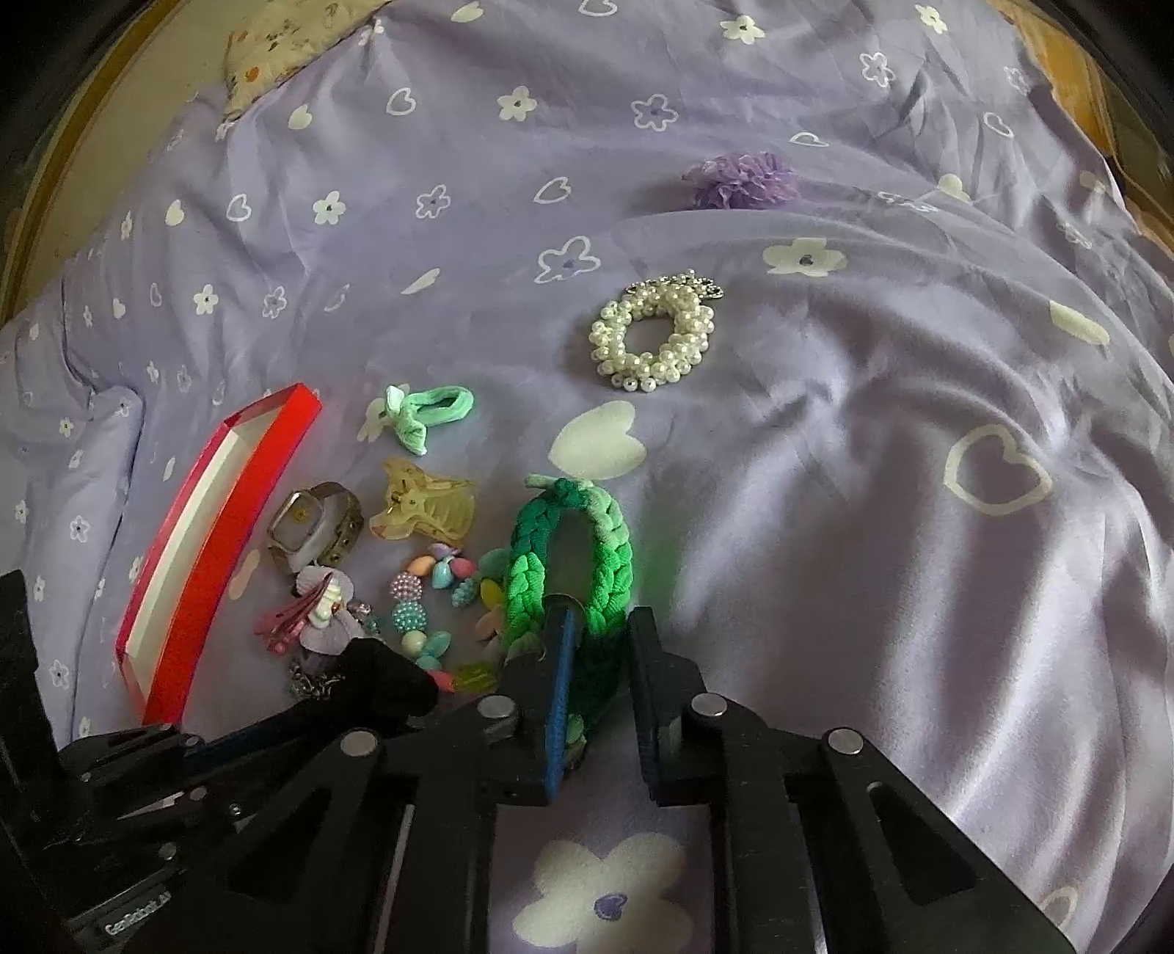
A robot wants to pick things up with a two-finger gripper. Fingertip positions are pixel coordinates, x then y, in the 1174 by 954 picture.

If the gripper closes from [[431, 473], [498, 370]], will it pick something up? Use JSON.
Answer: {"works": false, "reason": "slips"}

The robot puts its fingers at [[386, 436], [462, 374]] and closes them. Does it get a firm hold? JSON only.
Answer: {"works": true}

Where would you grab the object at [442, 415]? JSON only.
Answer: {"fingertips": [[418, 459], [429, 379]]}

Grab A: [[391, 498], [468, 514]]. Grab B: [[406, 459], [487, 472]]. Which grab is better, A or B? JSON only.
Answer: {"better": "A", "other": "slips"}

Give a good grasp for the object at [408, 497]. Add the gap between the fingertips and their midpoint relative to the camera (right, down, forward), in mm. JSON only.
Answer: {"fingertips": [[382, 567], [469, 459]], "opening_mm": 56, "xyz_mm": [-68, 4, 171]}

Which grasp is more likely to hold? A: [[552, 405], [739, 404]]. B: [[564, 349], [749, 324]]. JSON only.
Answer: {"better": "B", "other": "misses"}

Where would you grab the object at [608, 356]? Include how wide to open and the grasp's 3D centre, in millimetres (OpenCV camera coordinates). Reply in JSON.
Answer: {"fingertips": [[574, 341], [739, 325]], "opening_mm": 76, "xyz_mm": [25, -75, 187]}

